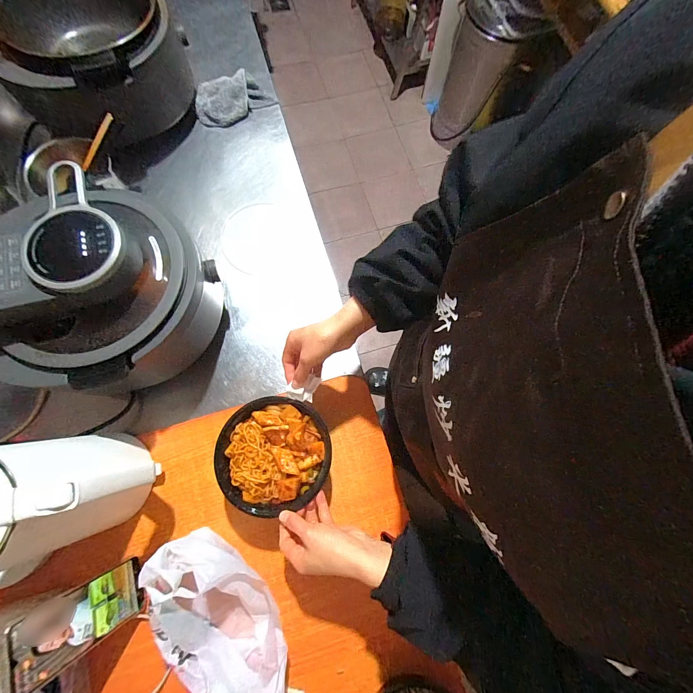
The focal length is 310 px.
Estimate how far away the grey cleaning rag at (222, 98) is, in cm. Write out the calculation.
Opposite edges: (223, 76), (223, 128)
True size ≈ 12.3 cm
Size in the image = 128 - 76 = 52 px
Depth = focal length · true size / size in the image = 310 · 12.3 / 52 = 73.3 cm
